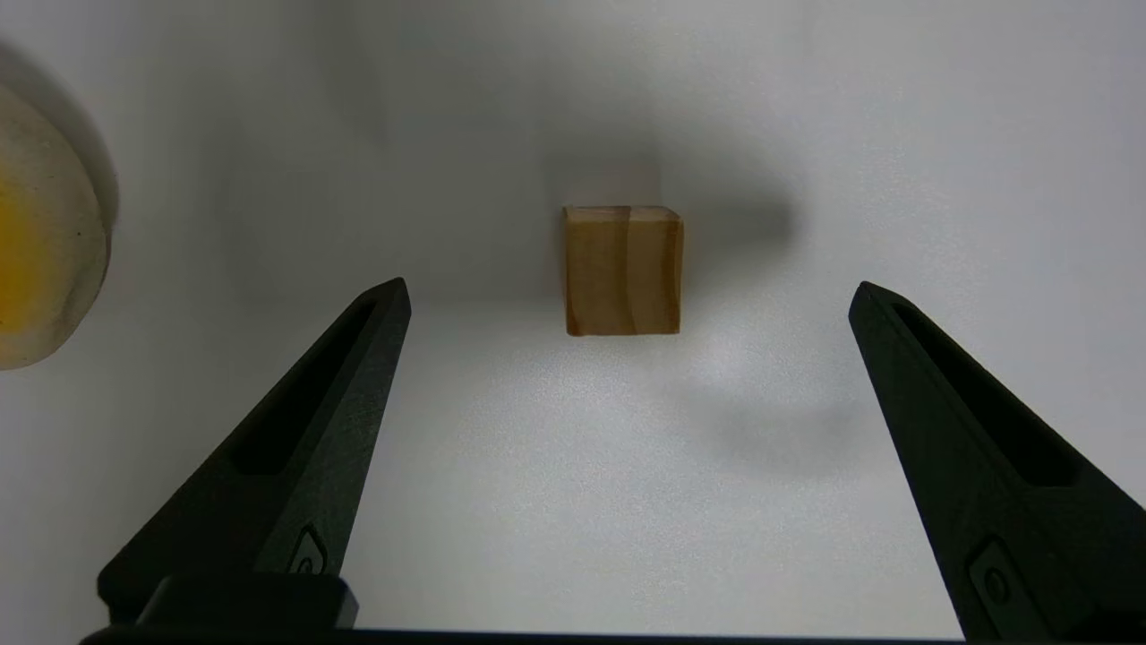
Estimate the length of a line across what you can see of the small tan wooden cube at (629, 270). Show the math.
Actual size ≈ 2.5 cm
Edge pixels: (566, 270), (680, 270)
Size in the image = 680 − 566 = 114 px
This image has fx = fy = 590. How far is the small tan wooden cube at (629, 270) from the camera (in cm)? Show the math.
Depth = focal length × actual size ÷ size in the image = 590 × 2.5 ÷ 114 = 12.9 cm
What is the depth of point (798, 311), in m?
0.160
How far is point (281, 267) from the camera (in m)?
0.143
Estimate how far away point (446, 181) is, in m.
0.141
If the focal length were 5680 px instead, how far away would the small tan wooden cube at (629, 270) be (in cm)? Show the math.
Depth = focal length × actual size ÷ size in the image = 5680 × 2.5 ÷ 114 = 124.6 cm
